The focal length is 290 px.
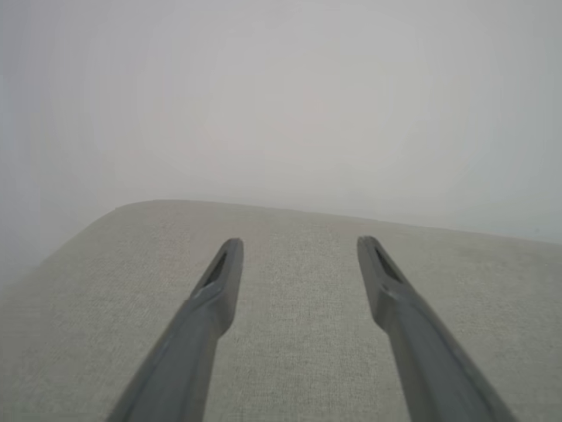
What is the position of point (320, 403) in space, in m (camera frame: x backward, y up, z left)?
(-0.210, -0.140, -0.029)

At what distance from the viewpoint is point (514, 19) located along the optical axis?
18.29 inches

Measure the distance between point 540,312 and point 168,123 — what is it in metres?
0.665

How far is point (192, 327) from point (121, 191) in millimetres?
712

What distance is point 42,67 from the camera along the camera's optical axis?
563 millimetres

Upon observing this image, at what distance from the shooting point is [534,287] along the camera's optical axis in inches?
11.84

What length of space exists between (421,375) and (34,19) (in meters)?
0.770

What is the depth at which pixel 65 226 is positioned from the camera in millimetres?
749

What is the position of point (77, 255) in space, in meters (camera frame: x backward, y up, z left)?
(-0.364, -0.054, 0.247)

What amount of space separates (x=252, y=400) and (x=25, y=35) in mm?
731

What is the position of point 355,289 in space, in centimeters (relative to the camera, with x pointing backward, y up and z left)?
(-30.6, -8.3, -8.0)

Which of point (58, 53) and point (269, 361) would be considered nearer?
point (269, 361)

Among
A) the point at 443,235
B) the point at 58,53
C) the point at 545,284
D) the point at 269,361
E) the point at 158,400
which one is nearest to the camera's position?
the point at 158,400

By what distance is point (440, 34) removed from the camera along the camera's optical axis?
1.603 ft

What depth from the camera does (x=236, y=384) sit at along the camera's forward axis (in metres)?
0.222

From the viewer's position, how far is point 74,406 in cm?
20.5

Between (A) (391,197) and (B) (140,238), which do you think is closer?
(B) (140,238)

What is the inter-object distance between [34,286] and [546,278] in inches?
22.52

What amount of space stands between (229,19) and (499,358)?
608mm

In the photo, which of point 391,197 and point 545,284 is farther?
point 391,197

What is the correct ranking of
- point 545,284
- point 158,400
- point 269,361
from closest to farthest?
point 158,400
point 269,361
point 545,284

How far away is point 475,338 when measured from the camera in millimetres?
248

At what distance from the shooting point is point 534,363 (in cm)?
22.6
